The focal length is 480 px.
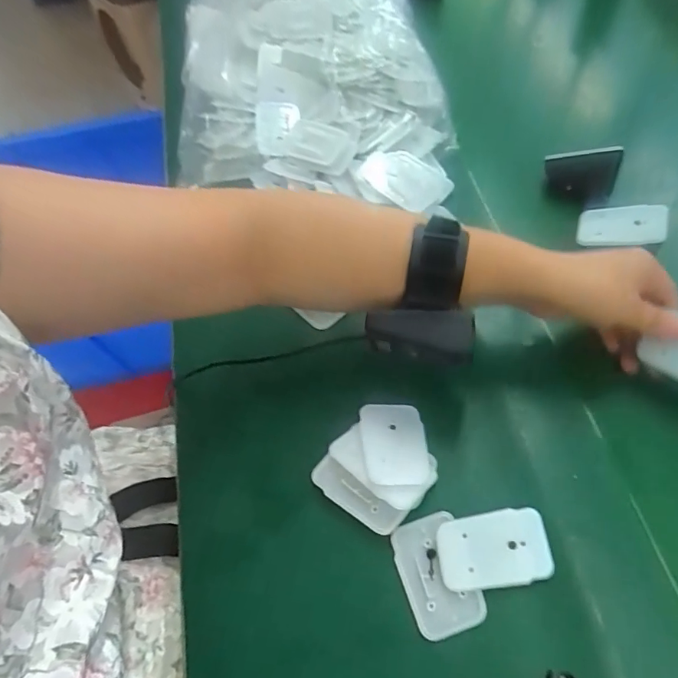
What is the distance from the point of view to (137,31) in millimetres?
1252

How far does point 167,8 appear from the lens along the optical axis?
117.5cm

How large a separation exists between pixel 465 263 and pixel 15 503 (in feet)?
0.826

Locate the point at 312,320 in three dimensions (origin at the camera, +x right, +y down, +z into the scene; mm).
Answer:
(-17, -12, 407)

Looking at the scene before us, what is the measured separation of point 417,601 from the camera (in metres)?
0.283

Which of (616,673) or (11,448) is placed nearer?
(11,448)

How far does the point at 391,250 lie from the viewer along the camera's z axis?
299mm

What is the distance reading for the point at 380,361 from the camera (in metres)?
0.374

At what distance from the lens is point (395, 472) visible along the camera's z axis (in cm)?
30.6

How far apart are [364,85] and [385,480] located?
38.3cm

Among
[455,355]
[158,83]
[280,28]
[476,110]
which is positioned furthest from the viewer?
[158,83]

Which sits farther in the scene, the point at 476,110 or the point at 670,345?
the point at 476,110

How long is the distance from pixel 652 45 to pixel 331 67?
0.534 metres

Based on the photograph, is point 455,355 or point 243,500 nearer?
point 455,355

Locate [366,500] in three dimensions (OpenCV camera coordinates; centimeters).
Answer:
(2.1, 10.8, 31.2)

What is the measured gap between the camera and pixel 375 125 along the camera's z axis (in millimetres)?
475

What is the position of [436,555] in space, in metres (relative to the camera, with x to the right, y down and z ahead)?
(0.064, 0.140, 0.292)

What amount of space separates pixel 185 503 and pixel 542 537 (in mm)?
244

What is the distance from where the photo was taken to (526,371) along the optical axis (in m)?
0.356

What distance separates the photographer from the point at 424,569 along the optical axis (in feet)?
0.950

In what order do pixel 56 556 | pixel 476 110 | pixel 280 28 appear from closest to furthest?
pixel 56 556 → pixel 280 28 → pixel 476 110

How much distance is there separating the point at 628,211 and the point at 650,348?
134 millimetres

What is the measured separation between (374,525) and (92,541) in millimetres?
154
